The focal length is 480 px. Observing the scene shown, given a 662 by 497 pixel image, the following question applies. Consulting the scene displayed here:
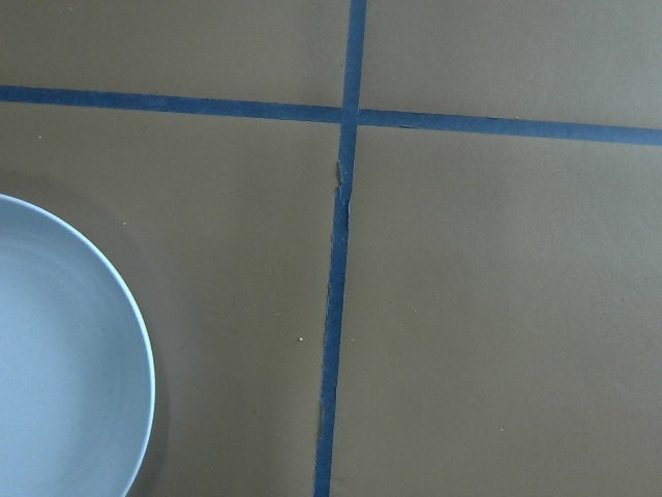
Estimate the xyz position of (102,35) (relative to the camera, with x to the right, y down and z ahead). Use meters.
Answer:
(-0.142, -0.130, 0.295)

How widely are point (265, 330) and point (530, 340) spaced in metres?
0.16

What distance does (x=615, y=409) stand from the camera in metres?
0.30

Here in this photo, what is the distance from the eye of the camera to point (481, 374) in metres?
0.30

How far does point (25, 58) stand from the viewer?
0.29 meters

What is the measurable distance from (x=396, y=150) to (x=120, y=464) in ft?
0.81

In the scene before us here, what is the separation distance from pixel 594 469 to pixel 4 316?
376 mm

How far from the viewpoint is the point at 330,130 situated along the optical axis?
0.30m

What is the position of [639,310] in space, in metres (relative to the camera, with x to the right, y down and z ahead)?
(0.191, 0.039, 0.297)

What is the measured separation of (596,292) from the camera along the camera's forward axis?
0.974 ft

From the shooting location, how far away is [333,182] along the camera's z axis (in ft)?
0.97

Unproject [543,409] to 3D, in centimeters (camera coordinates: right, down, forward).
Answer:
(13.1, 10.1, 29.7)

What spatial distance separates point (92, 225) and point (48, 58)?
0.350ft

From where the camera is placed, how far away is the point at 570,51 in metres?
0.30

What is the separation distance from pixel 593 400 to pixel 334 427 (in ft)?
0.53

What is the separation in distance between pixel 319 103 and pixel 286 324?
138 millimetres

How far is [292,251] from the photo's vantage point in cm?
29.6

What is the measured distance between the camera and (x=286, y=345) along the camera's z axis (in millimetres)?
296
